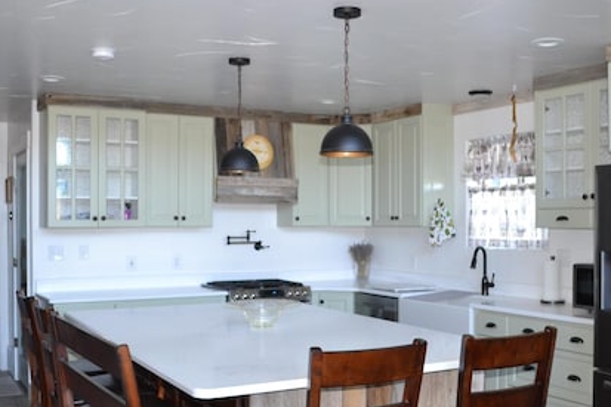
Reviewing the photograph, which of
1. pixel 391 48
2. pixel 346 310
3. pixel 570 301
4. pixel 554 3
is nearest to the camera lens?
pixel 554 3

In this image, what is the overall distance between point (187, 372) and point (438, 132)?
3.82m

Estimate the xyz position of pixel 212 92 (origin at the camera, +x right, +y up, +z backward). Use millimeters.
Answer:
(-661, 786, -5372)

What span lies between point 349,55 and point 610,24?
135 cm

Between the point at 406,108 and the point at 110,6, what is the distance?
321 centimetres

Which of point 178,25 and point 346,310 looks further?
point 346,310

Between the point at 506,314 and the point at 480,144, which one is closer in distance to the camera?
the point at 506,314

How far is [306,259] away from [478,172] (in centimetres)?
187

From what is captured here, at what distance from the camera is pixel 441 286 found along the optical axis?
20.0 feet

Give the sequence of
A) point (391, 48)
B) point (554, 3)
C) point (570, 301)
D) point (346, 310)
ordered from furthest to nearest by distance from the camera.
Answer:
point (346, 310), point (570, 301), point (391, 48), point (554, 3)

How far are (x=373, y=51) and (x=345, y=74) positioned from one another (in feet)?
1.09

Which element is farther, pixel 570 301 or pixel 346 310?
pixel 346 310

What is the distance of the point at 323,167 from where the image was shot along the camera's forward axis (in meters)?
6.51

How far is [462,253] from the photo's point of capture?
233 inches

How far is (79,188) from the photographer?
5.56 m

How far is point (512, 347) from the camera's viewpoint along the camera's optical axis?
2480 millimetres

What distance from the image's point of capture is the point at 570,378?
4.25 m

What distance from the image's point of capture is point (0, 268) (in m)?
6.87

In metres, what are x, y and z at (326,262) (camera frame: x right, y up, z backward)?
(0.19, -0.55, -6.95)

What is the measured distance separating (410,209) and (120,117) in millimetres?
2352

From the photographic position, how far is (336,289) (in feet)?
20.3

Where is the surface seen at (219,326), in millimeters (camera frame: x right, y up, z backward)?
(-416, -596, -3631)

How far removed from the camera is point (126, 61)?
4362 millimetres
